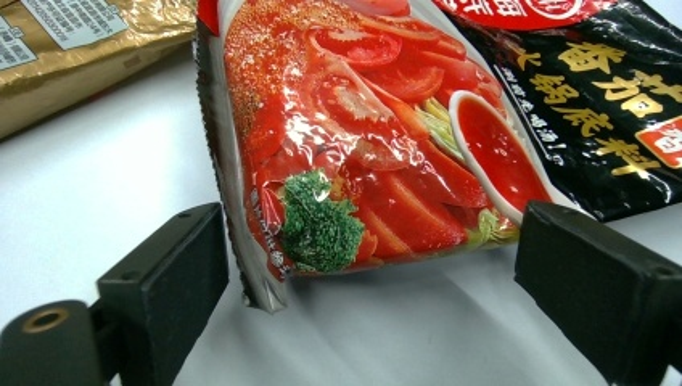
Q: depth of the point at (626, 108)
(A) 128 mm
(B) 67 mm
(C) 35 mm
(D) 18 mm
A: A
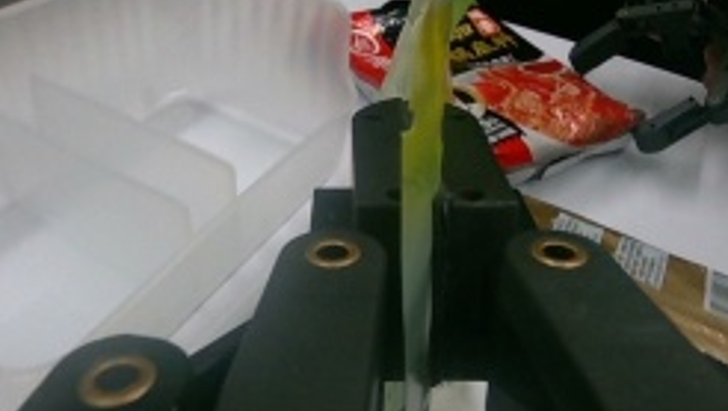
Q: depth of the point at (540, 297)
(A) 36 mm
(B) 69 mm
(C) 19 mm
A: B
